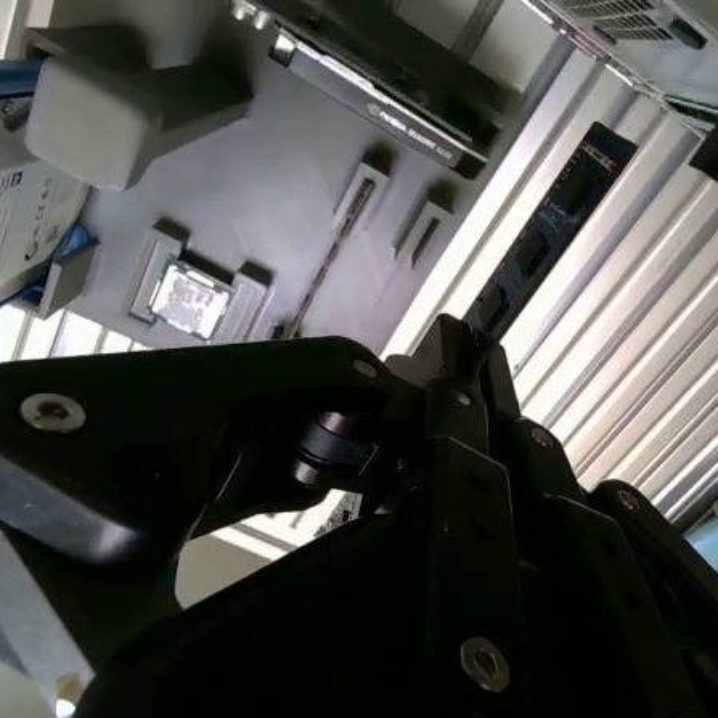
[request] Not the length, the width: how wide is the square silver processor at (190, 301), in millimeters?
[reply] I'd say 36 mm.
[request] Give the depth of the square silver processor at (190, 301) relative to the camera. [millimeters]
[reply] Its depth is about 334 mm.
